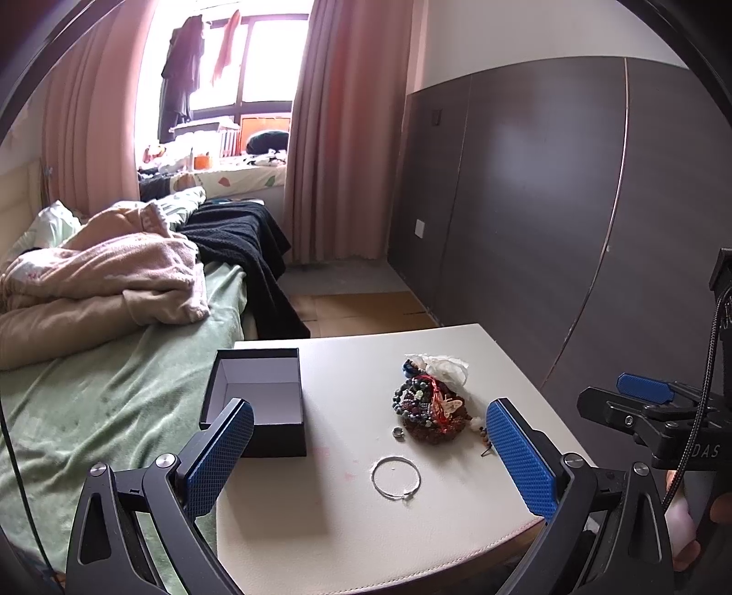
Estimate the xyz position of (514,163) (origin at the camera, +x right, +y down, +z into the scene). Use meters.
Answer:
(0.484, -0.514, 0.741)

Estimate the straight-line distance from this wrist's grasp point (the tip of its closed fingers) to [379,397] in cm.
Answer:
23.3

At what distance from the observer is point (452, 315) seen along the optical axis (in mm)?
1209

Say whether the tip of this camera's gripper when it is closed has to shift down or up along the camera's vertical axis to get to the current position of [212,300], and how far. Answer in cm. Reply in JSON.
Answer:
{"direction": "up", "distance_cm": 7.0}

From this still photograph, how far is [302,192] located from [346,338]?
1.295 meters

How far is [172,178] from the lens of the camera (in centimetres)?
126.9

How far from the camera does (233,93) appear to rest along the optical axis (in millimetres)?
1673

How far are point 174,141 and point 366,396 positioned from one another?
2.680 meters

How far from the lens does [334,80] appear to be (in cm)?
112.9

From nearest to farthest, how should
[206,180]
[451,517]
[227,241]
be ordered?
[451,517] → [227,241] → [206,180]

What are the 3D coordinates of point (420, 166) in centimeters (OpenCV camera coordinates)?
(28.1, -81.9, 134.7)

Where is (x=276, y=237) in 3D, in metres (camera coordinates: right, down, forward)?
(-0.426, -0.375, 1.225)

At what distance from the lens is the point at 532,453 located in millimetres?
69

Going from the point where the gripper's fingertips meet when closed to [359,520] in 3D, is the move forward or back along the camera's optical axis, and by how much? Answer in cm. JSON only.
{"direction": "forward", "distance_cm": 8.0}

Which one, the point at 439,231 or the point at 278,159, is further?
the point at 278,159

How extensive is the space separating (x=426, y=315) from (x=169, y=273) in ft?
3.857

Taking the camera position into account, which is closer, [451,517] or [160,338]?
[451,517]

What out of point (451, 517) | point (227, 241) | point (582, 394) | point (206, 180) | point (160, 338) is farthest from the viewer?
point (206, 180)

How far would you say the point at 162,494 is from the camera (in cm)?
4.7

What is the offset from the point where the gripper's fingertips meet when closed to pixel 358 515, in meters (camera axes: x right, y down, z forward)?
(-0.008, 0.149, 0.085)

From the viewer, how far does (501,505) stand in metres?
0.221

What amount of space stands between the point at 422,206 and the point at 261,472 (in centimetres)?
141.3

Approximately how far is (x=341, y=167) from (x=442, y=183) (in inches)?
24.25

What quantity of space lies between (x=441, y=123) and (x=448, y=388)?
130.3cm

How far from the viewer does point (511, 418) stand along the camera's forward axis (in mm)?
89

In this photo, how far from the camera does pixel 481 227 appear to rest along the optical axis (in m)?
0.965

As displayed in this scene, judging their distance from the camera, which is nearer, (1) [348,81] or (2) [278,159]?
(1) [348,81]
